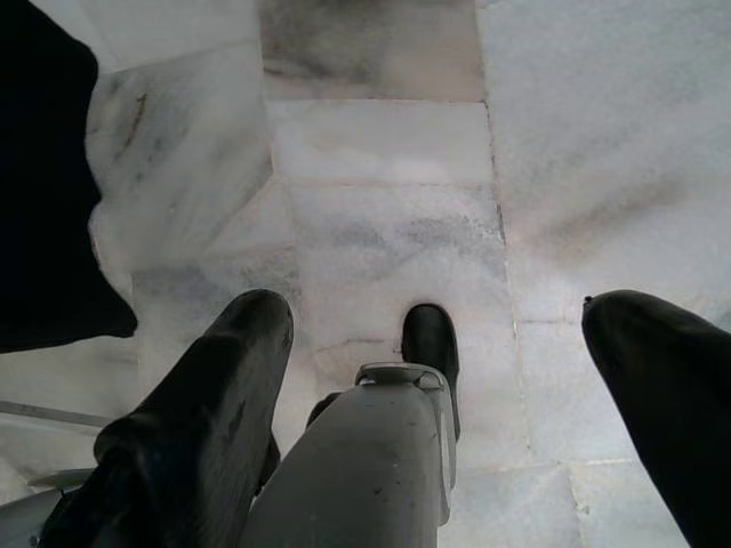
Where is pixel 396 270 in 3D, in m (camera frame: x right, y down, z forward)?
(0.043, 0.000, 0.610)

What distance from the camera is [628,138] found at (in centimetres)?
57.1

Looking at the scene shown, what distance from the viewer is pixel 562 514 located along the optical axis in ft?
1.932

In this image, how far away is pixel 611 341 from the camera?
0.295ft

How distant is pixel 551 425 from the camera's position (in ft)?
1.926

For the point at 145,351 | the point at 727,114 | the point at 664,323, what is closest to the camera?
the point at 664,323

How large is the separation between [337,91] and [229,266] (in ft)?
0.926

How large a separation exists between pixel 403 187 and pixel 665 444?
548 millimetres

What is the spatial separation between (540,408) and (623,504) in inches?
6.13

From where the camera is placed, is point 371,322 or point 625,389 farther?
point 371,322

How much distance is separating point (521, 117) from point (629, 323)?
56.1 centimetres

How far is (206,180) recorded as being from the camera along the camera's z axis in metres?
0.650

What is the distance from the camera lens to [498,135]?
23.18 inches

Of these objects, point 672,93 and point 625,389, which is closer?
point 625,389

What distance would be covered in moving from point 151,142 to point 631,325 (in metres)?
0.709

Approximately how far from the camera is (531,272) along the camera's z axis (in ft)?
1.926

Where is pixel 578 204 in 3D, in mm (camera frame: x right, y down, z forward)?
(270, -82, 578)

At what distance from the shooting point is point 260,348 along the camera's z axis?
0.270ft

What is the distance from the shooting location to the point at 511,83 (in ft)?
1.922

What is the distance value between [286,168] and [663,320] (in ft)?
1.943

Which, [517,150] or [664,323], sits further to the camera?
[517,150]

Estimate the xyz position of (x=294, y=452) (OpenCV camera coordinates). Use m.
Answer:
(-0.027, 0.071, 0.178)

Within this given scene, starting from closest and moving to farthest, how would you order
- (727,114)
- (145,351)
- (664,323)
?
(664,323) → (727,114) → (145,351)
